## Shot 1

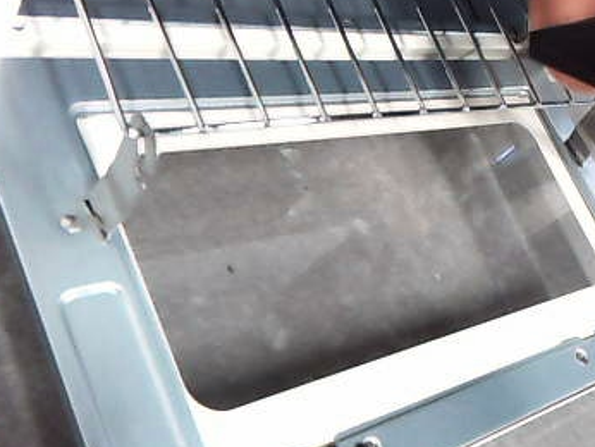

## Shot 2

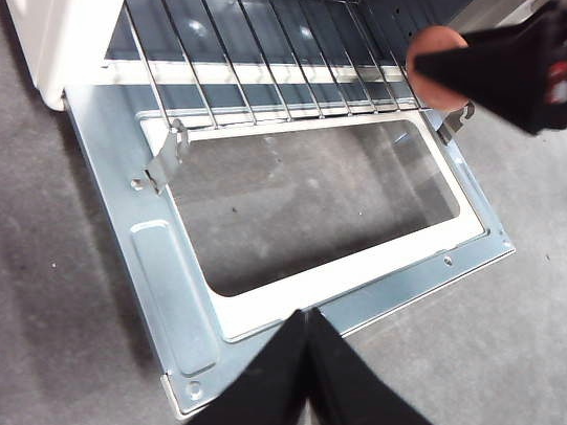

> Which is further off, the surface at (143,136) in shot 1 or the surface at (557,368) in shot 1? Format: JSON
{"estimate": "surface at (557,368) in shot 1"}
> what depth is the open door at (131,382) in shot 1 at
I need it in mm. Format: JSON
{"estimate_mm": 223}
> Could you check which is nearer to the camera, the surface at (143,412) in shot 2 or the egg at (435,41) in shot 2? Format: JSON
{"estimate": "surface at (143,412) in shot 2"}
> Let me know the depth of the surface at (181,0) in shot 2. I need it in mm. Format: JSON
{"estimate_mm": 324}
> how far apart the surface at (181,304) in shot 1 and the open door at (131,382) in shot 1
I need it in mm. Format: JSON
{"estimate_mm": 64}
